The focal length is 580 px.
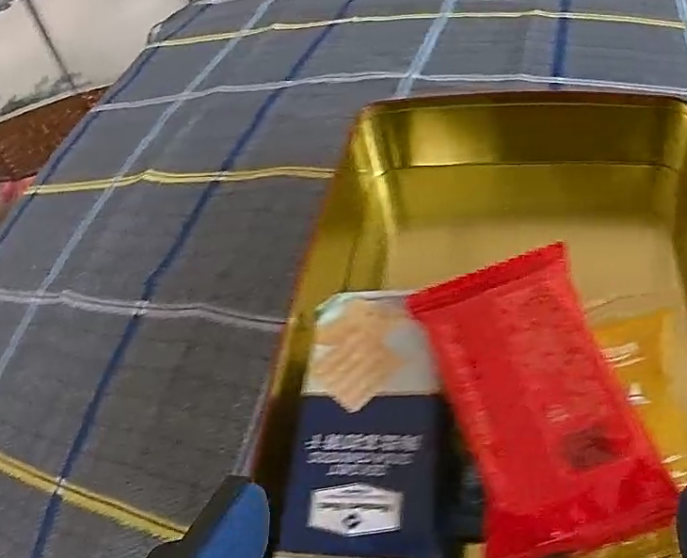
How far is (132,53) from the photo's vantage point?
4.227 ft

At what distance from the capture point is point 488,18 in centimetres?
44.2

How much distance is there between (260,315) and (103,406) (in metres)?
0.10

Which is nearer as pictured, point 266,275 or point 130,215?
point 266,275

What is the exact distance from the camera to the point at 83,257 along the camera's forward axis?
372 millimetres

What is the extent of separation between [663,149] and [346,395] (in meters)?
0.21

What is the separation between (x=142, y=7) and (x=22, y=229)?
954mm

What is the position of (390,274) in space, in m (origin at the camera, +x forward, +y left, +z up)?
(0.286, -0.023, 0.002)

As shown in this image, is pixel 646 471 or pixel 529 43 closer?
pixel 646 471

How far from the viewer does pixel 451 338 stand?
0.19 meters

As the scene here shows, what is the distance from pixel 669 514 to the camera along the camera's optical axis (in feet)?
0.42

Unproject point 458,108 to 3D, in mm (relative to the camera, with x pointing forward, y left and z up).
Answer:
(291, -57, 90)

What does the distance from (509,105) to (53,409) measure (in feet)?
0.97

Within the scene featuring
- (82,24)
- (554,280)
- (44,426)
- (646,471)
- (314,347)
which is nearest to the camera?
(646,471)

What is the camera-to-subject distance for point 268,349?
0.28 metres

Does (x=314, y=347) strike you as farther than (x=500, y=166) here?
No

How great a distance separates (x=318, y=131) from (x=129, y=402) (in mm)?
211

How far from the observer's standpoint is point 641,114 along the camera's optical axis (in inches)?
10.20

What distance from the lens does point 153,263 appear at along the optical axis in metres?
0.34

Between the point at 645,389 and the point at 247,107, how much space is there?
36.2 cm

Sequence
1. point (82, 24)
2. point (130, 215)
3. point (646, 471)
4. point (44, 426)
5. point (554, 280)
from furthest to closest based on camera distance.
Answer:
point (82, 24), point (130, 215), point (44, 426), point (554, 280), point (646, 471)

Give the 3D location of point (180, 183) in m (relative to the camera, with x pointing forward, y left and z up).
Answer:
(0.391, 0.115, 0.067)

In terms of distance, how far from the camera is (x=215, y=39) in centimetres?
55.2
